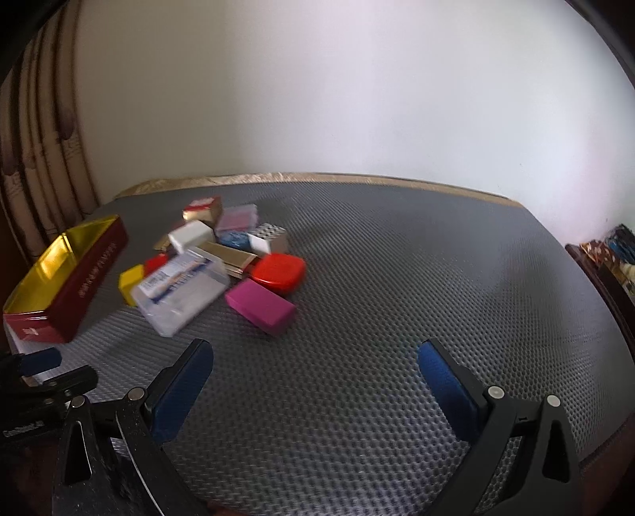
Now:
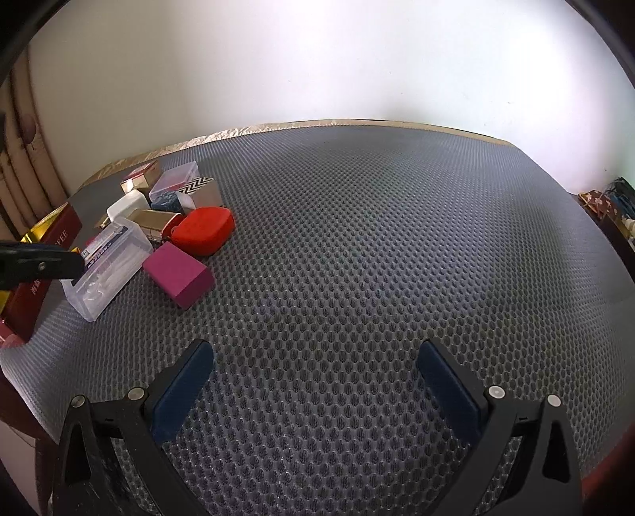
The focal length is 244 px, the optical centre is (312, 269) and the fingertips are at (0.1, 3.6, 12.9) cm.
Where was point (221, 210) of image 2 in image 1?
[296, 259]
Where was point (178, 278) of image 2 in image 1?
[268, 312]
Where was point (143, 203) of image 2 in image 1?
[210, 236]
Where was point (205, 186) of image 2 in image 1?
[280, 235]
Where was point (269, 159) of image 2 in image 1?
[319, 212]
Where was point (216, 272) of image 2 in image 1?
[296, 309]
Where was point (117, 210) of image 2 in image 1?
[185, 238]
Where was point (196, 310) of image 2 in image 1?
[283, 339]
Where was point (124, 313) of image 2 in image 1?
[205, 334]
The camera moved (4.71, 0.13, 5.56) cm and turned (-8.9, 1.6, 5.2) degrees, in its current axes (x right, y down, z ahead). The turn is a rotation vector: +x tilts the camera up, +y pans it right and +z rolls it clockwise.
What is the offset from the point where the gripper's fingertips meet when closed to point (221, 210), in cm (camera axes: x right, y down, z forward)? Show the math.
Match in image 1: (296, 259)
Lens distortion: too large to triangulate
Depth by eye: about 18.3 cm
Right of the camera: about -7.3 cm
Down from the camera: about -4.7 cm
From the fingertips = (right, down, depth) - fingertips = (-7.3, -4.7, 18.3) - (0.1, 3.6, 12.9) = (-7.4, -8.3, 5.4) cm
Between the fingers? no
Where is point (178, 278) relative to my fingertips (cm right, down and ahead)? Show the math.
Match in image 1: (268, 312)
Lens distortion: too large to triangulate
Depth by eye: about 13.8 cm
Right of the camera: about -8.5 cm
Down from the camera: about 0.6 cm
From the fingertips = (right, down, depth) - fingertips = (-8.5, 0.6, 13.8) - (0.1, 3.6, 12.9) = (-8.6, -3.0, 0.9) cm
Between the fingers? no
